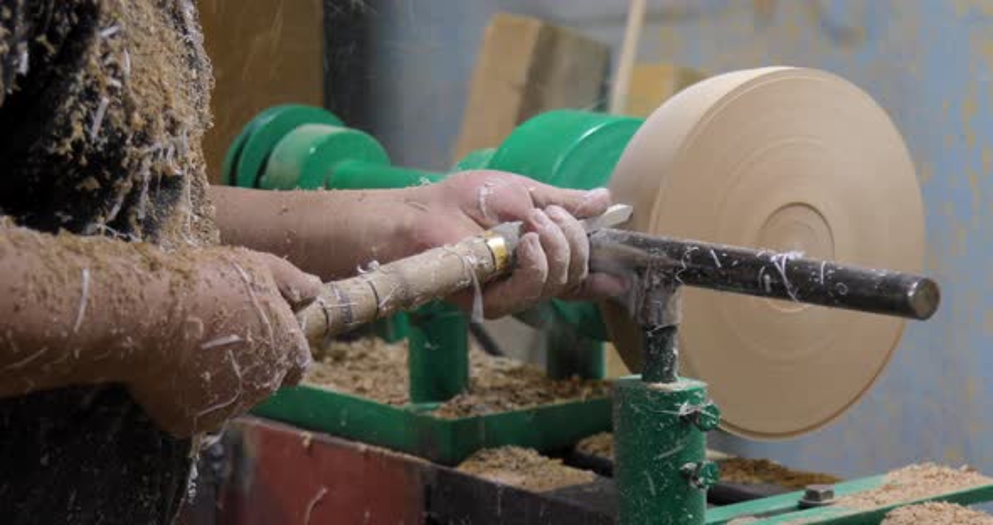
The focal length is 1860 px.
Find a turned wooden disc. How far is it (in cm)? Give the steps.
Location: (776, 202)
Edge pixels: (763, 71), (790, 434)
Apparent size = √((790 − 763)² + (434 − 71)²) = 364 px
Actual size ≈ 30.3 cm
Depth = focal length × actual size / apparent size = 1860 × 30.3 / 364 = 154.8 cm
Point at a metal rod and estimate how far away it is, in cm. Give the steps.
Location: (764, 273)
Edge pixels: (593, 246), (939, 300)
Apparent size = √((939 − 593)² + (300 − 246)²) = 350 px
Actual size ≈ 24.9 cm
Depth = focal length × actual size / apparent size = 1860 × 24.9 / 350 = 132.3 cm
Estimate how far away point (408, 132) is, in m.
2.05
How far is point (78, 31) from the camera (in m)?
1.15
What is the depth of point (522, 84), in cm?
211.0
